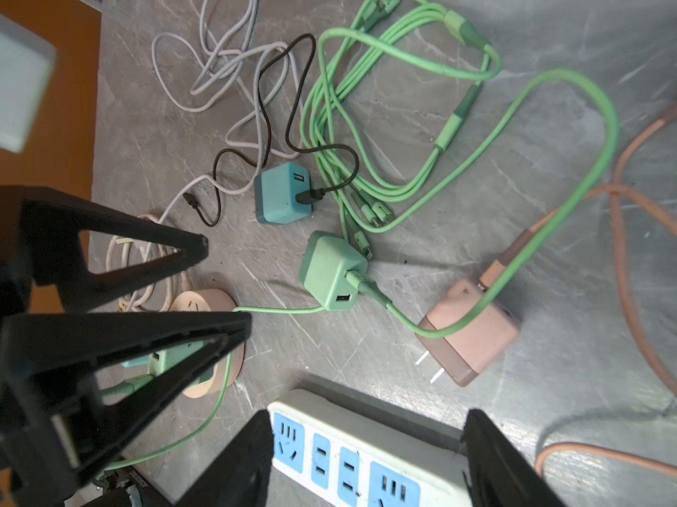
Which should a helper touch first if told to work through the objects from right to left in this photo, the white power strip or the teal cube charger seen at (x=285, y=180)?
The white power strip
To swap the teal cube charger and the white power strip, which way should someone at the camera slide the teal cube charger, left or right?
Right
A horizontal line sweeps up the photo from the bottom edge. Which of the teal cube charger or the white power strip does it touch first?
The white power strip
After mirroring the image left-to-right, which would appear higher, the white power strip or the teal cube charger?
The teal cube charger
